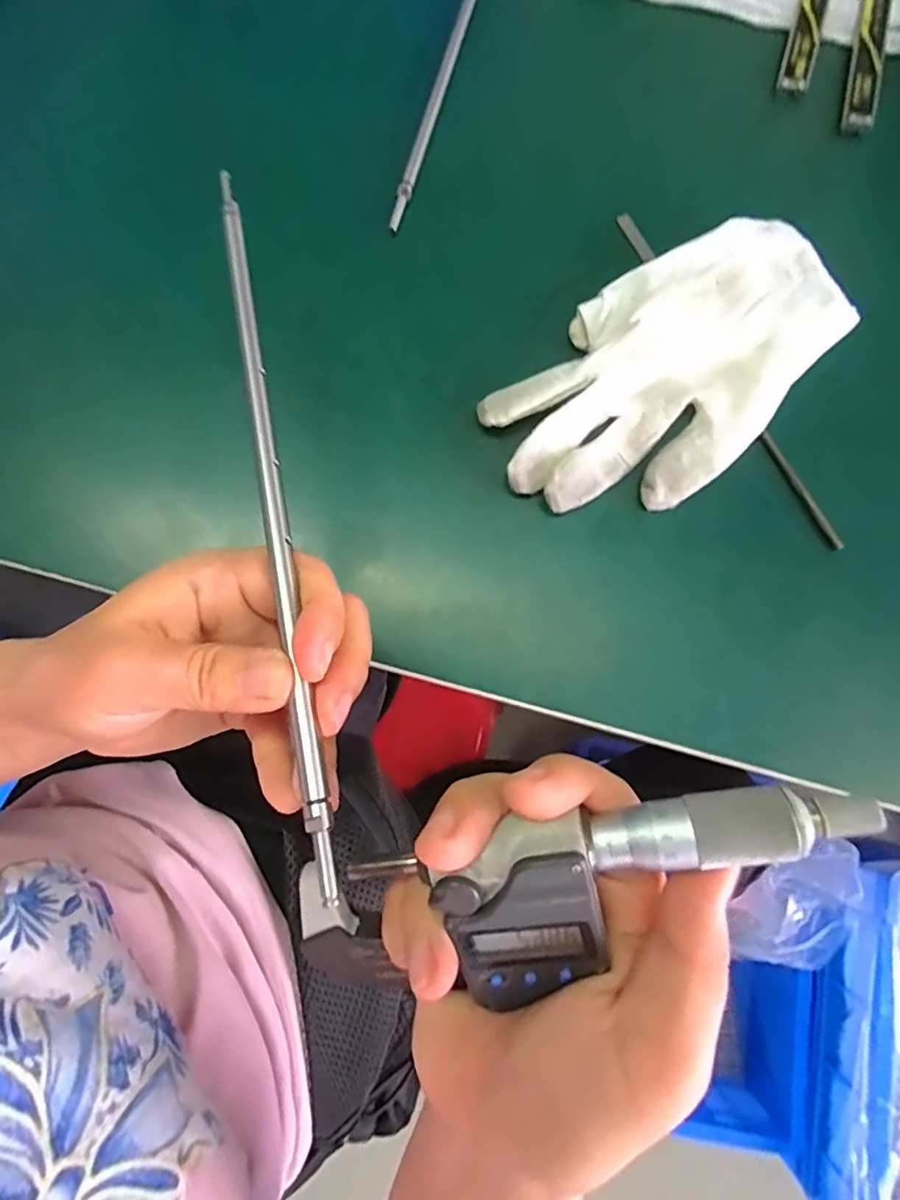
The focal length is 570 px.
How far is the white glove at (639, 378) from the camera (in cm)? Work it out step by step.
Opposite edges: (514, 493), (790, 224)
Physical size ≈ 18.3 cm
Size in the image = √((790 − 514)² + (493 − 224)²) = 385 px
Distance from the camera = focal length × physical size / size in the image = 570 × 18.3 / 385 = 27.1 cm
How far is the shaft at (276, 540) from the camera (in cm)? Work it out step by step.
Opposite edges: (225, 170), (332, 911)
Physical size ≈ 25.4 cm
Size in the image = √((332 − 225)² + (911 − 170)²) = 749 px
Distance from the camera = focal length × physical size / size in the image = 570 × 25.4 / 749 = 19.3 cm
